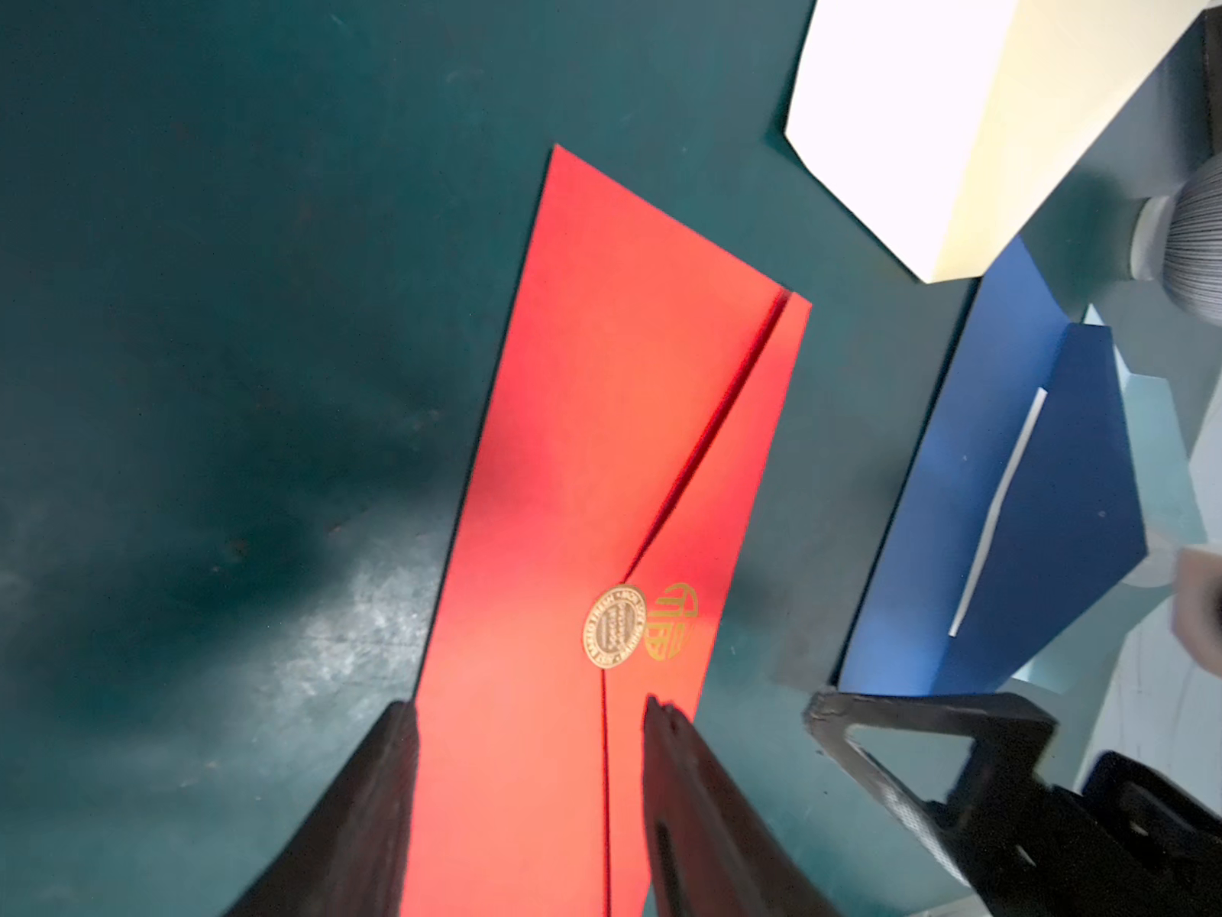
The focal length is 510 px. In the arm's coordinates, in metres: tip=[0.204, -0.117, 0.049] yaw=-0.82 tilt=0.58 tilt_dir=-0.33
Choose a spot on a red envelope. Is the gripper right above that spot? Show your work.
Red envelope: pixel (652, 335)
Where the gripper would land: (451, 623)
Offset right in the image ≈ 0.063 m
Offset up in the image ≈ 0.067 m
Image right, in the arm's axes = (cos(yaw), sin(yaw)) = (cos(-0.82), sin(-0.82)) = (0.682, -0.731)
Image up, in the arm's axes = (-sin(yaw), cos(yaw)) = (0.731, 0.682)
Move = offset right × image right + offset up × image up = 0.063 × (0.682, -0.731) + 0.067 × (0.731, 0.682) = (0.092, 0.000) m
Goal = tip + move = (0.204, -0.117) + (0.092, 0.000) = (0.296, -0.117) m
Distance to move = √(0.092² + 0.000²) = 0.092 m
Lined up (within 0.02 m)? 0.092 ≥ 0.02, so no
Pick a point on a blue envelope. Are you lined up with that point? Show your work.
Blue envelope: pixel (1013, 536)
Where the gripper would land: (451, 623)
Offset right in the image ≈ 0.318 m
Offset up in the image ≈ -0.036 m (as if seen from straight overhead; perspective puts the point's pixel above the landing spot)
Image right, in the arm's axes = (cos(yaw), sin(yaw)) = (cos(-0.82), sin(-0.82)) = (0.682, -0.731)
Image up, in the arm's axes = (-sin(yaw), cos(yaw)) = (0.731, 0.682)
Move = offset right × image right + offset up × image up = 0.318 × (0.682, -0.731) + (-0.036) × (0.731, 0.682) = (0.191, -0.257) m
Goal = tip + move = (0.204, -0.117) + (0.191, -0.257) = (0.395, -0.374) m
Distance to move = √(0.191² + (-0.257)²) = 0.320 m
Lined up (within 0.02 m)? 0.320 ≥ 0.02, so no
